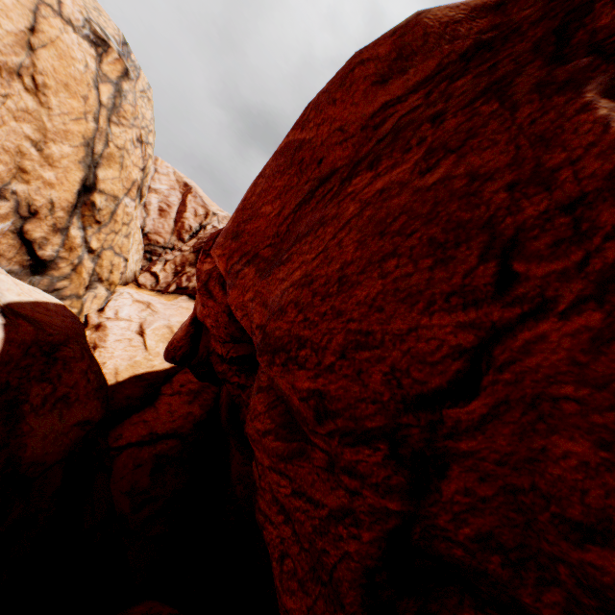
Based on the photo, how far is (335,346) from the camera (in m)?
3.38

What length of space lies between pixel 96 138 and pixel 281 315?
20.5 metres

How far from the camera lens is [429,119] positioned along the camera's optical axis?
12.3ft

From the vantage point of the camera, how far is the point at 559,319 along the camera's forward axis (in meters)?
2.37

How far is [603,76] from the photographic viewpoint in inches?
111

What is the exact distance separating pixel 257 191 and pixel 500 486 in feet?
18.2

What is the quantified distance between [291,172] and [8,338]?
17.6 ft

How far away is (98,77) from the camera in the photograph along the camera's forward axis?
17.1 metres

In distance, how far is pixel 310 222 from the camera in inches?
169

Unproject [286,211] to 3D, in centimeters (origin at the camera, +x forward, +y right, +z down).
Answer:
(500, -34, -155)

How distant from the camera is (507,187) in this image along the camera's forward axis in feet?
9.25

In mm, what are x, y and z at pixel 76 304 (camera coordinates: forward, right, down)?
(19438, -14608, -213)

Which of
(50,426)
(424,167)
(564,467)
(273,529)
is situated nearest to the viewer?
(564,467)

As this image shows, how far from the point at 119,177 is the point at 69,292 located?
8.00 m

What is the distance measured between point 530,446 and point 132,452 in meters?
20.3

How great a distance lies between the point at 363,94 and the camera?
14.3 ft

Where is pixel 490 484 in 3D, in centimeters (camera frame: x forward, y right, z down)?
(277, 165, 160)

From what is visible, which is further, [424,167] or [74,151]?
[74,151]

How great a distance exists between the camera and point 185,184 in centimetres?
4075

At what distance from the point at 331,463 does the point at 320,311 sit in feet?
6.25

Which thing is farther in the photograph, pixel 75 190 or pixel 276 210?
pixel 75 190

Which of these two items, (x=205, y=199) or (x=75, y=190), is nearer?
(x=75, y=190)

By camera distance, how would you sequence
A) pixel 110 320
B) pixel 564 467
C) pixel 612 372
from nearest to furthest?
pixel 612 372 < pixel 564 467 < pixel 110 320
